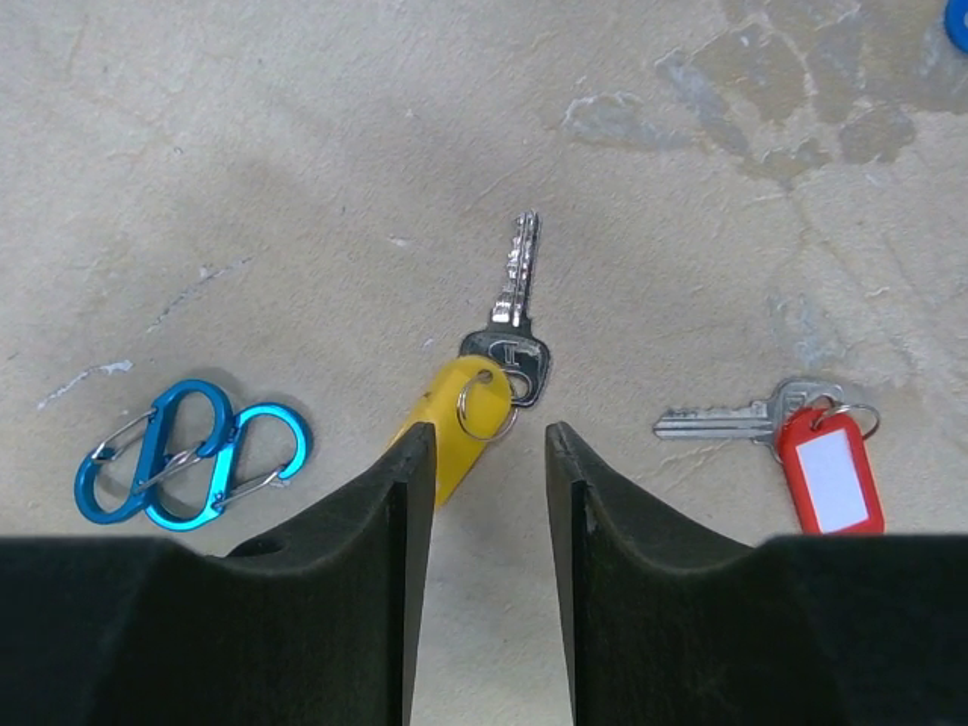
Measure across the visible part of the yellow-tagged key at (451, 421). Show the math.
Real size ≈ 2.2 cm
Edges: (421, 396), (482, 448)
Size in pixels = sqrt((482 - 421)^2 + (448 - 396)^2) = 80 px
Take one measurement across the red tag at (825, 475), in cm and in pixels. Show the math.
Real size ≈ 2.3 cm
Edges: (788, 485), (869, 464)
Size in pixels = sqrt((869 - 788)^2 + (485 - 464)^2) = 84 px
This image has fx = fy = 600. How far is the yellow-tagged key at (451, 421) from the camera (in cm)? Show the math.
Distance = focal length * real size / size in pixels = 600 * 2.2 / 80 = 16.5 cm
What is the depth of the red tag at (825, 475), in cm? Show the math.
Distance = focal length * real size / size in pixels = 600 * 2.3 / 84 = 16.4 cm
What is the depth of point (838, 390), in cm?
16.6
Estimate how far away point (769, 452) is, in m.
0.17
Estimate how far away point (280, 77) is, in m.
0.15
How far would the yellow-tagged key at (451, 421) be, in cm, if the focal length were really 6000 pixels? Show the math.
Distance = focal length * real size / size in pixels = 6000 * 2.2 / 80 = 165.0 cm
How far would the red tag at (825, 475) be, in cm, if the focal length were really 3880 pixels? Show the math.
Distance = focal length * real size / size in pixels = 3880 * 2.3 / 84 = 106.2 cm
